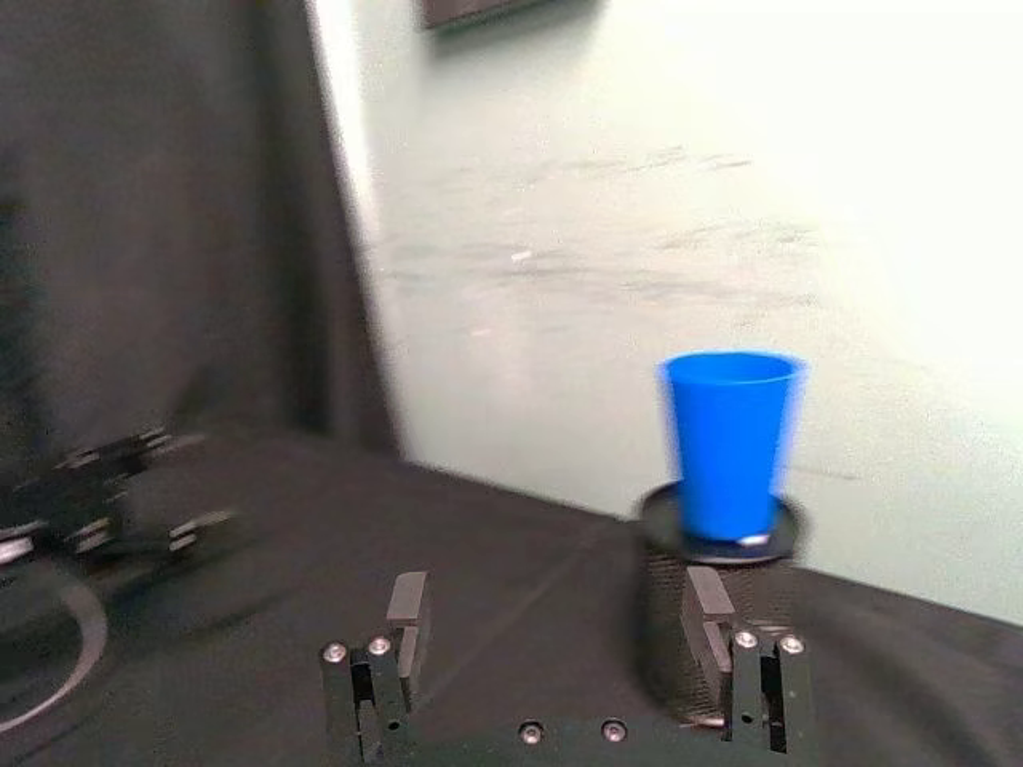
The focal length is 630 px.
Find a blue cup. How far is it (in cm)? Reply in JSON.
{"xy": [732, 398], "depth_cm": 27.1}
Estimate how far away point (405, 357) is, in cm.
106.2
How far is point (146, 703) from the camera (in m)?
0.35
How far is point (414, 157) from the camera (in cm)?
92.0
